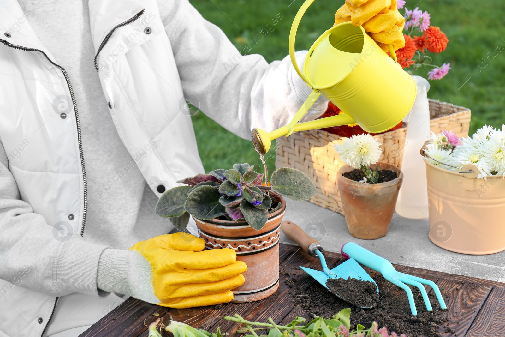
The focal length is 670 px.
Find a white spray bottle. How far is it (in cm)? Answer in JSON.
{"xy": [413, 159], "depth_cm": 124.3}
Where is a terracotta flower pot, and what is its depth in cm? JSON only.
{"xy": [249, 251], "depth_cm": 96.3}
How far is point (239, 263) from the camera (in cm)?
95.4
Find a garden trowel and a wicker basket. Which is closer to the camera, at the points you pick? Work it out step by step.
Garden trowel: pixel (326, 272), depth ≈ 102.8 cm
Wicker basket: pixel (328, 160), depth ≈ 128.7 cm
Compare the depths: 102.8 < 128.7
Closer to the camera: garden trowel
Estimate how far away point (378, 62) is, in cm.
97.8
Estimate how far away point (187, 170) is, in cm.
129.7
